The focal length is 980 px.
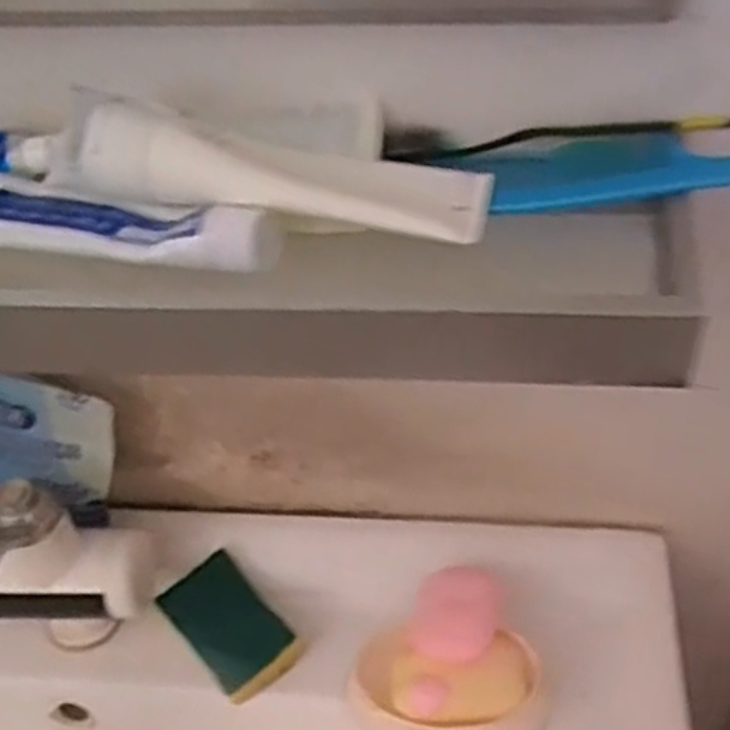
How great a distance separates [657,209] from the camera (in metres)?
0.43

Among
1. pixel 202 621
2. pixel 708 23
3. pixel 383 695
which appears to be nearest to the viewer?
pixel 708 23

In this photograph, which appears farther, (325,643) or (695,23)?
(325,643)

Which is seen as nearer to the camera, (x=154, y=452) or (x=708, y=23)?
(x=708, y=23)

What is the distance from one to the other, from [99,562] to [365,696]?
0.19 metres

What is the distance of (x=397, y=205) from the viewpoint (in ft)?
1.42

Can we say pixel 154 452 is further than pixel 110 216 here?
Yes

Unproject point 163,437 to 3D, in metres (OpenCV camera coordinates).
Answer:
(-0.137, 0.049, 0.671)

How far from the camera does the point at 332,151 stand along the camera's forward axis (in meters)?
0.46

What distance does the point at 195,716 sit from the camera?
25.60 inches

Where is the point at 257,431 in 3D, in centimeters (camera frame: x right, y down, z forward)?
(-7.2, 4.4, 65.7)

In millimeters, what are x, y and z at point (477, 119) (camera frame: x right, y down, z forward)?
(53, -115, 465)

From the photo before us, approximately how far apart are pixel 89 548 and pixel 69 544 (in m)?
0.02

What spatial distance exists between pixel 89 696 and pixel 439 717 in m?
0.25

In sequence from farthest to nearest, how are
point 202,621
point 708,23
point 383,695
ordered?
1. point 202,621
2. point 383,695
3. point 708,23

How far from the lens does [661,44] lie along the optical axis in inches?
17.32

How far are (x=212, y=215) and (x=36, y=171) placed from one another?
0.12 meters

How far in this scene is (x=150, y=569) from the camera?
662 millimetres

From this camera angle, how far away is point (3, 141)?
0.49 meters

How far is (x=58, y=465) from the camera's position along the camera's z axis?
2.111 ft

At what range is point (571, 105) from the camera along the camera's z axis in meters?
0.46

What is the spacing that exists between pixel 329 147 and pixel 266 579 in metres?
0.33

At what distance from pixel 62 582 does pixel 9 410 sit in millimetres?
112
